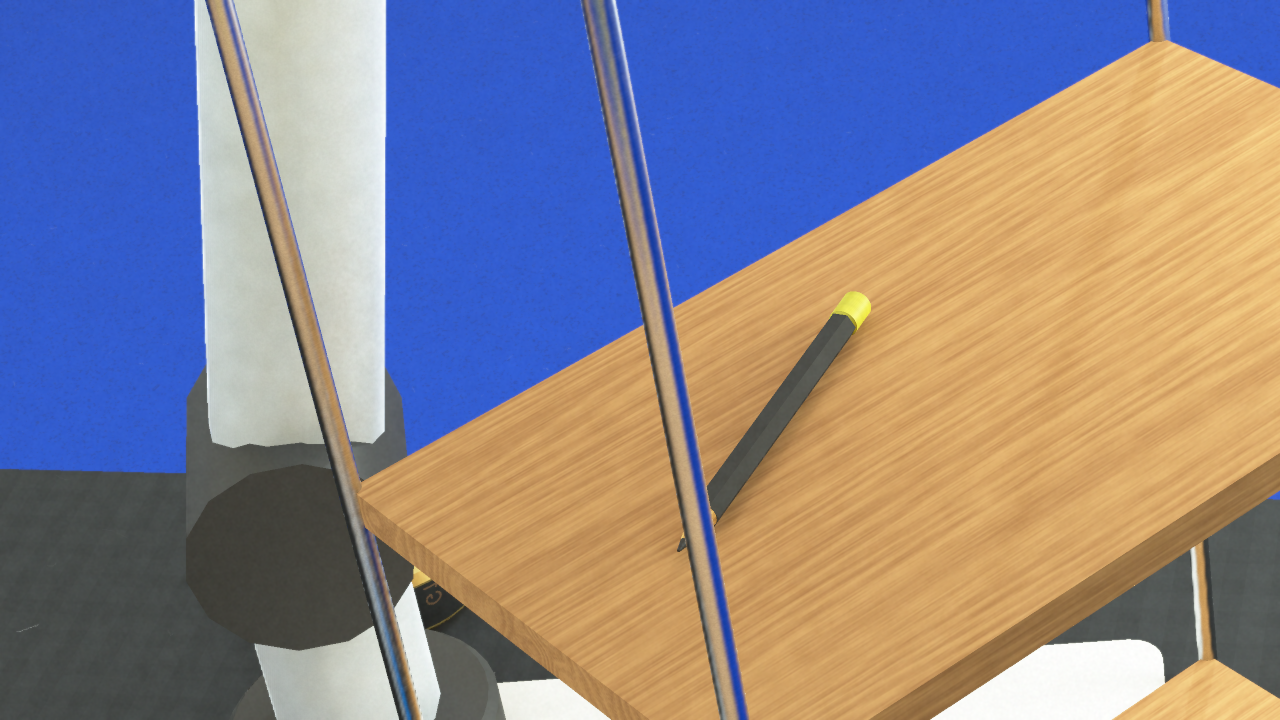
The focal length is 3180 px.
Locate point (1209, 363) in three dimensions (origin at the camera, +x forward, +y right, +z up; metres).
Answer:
(1.040, 0.186, -0.001)

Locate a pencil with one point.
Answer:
(785, 404)

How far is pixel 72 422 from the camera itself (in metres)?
3.10

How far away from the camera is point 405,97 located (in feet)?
11.56

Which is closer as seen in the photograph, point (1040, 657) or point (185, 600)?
point (1040, 657)

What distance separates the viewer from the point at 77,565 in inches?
63.27

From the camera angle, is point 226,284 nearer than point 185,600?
Yes

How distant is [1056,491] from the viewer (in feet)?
3.27

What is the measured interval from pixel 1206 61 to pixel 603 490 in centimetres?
31.6

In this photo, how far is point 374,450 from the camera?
4.312 ft

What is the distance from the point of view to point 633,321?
3084 mm

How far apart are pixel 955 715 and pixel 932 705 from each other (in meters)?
0.47

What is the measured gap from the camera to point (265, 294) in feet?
4.12

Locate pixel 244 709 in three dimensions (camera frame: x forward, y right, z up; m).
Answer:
(1.434, -0.178, -0.158)

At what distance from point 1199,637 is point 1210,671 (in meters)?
0.01

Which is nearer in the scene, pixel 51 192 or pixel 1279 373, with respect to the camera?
pixel 1279 373

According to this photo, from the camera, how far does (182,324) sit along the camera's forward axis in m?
3.21

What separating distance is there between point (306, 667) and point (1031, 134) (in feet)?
1.33
